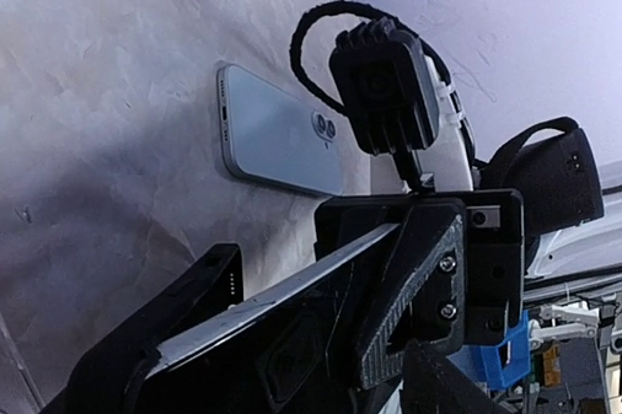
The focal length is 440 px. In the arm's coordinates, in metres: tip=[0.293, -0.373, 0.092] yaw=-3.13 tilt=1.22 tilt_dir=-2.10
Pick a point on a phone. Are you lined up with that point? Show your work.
Phone: at (278, 140)
Where the gripper would land if it went straight down: (267, 369)
Offset right in the image ≈ 0.126 m
Offset up in the image ≈ 0.143 m
Image right, in the arm's axes = (cos(yaw), sin(yaw)) = (cos(-3.13), sin(-3.13)) = (-1.000, -0.012)
Image up, in the arm's axes = (-sin(yaw), cos(yaw)) = (0.012, -1.000)
Move = offset right · image right + offset up · image up = 0.126 · (-1.000, -0.012) + 0.143 · (0.012, -1.000) = (-0.124, -0.145) m
Goal = tip + move = (0.293, -0.373) + (-0.124, -0.145) = (0.169, -0.518) m
Length of the move = √((-0.124)² + (-0.145)²) = 0.191 m
Lined up (within 0.02 m)? 0.191 ≥ 0.02, so no
